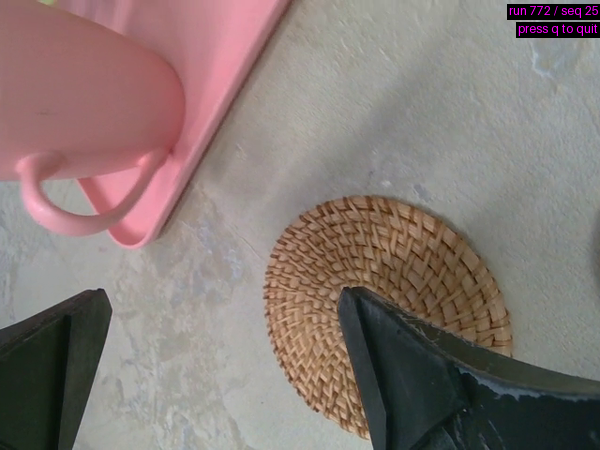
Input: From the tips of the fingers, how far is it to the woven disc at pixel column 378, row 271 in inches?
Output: 2.5
